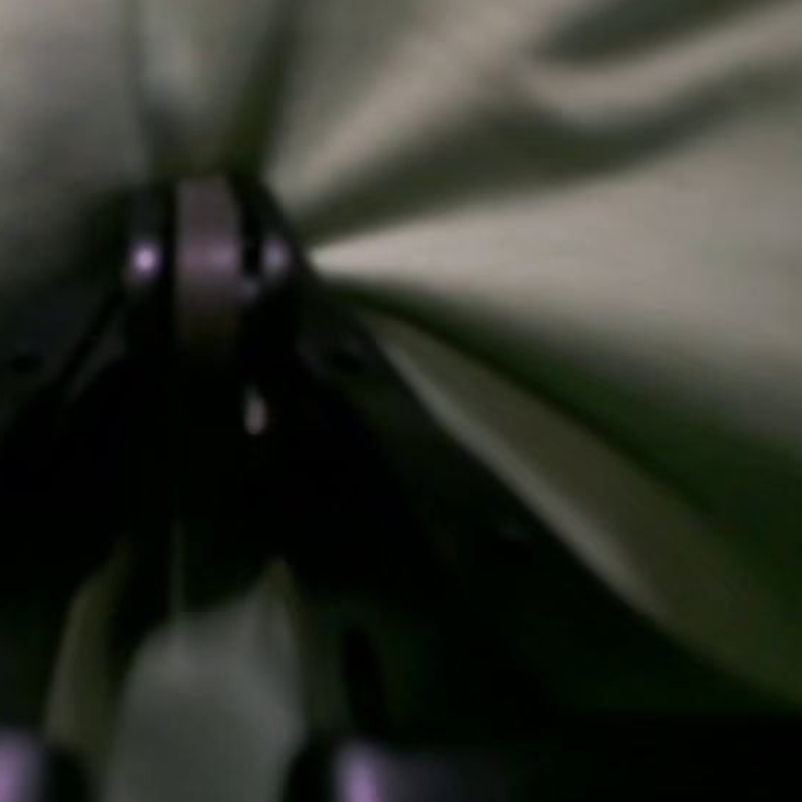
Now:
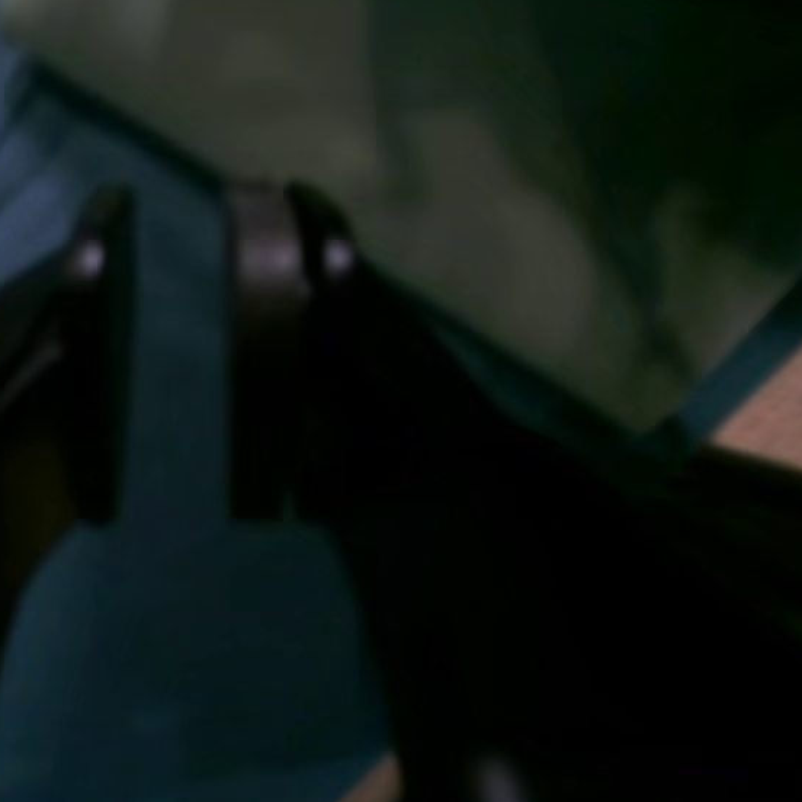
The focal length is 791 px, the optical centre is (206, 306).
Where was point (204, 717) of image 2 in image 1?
out of view
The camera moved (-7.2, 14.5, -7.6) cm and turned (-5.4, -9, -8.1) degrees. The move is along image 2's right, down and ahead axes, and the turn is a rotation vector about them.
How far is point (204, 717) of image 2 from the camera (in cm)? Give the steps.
In image 1: out of view, so can't triangulate
Depth by eye ≈ 19.6 cm
